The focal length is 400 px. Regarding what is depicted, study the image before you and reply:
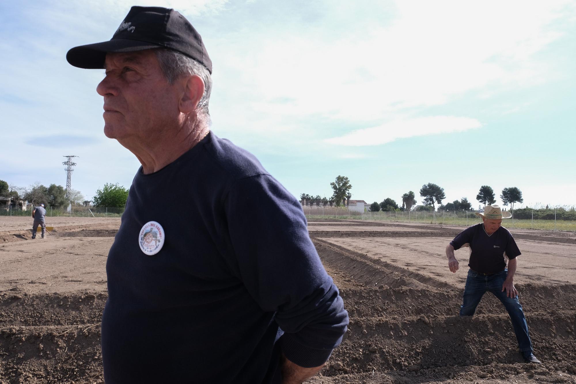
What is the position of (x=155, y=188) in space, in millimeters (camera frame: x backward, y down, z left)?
(-1450, -14, 479)

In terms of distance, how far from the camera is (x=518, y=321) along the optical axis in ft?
18.2

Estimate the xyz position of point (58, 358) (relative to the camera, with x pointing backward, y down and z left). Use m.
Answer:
(-4.97, 2.07, 2.85)

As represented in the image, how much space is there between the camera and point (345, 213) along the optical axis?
67.9 m

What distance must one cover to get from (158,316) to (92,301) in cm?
599

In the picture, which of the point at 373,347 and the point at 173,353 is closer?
the point at 173,353

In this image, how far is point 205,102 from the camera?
161cm

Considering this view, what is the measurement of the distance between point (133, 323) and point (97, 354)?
440 centimetres

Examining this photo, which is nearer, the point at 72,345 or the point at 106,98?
the point at 106,98

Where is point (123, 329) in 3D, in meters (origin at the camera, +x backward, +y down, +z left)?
(-1.40, 0.48, 0.58)

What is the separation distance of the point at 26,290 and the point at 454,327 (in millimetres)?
7226

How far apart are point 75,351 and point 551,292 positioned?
26.5ft

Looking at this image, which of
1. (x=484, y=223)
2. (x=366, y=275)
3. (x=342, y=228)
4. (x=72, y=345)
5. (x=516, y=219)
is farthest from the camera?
(x=516, y=219)

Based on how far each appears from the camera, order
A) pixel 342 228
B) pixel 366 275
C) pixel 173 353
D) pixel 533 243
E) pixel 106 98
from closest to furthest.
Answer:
pixel 173 353
pixel 106 98
pixel 366 275
pixel 533 243
pixel 342 228

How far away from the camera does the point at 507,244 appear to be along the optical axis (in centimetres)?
596

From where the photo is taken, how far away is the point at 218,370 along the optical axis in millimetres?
1335

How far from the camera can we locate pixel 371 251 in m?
14.8

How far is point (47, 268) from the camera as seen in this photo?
10.4m

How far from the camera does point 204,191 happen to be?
1.27m

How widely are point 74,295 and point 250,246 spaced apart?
259 inches

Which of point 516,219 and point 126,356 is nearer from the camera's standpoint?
point 126,356

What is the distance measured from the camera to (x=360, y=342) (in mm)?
5578

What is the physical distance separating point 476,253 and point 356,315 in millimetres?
2079
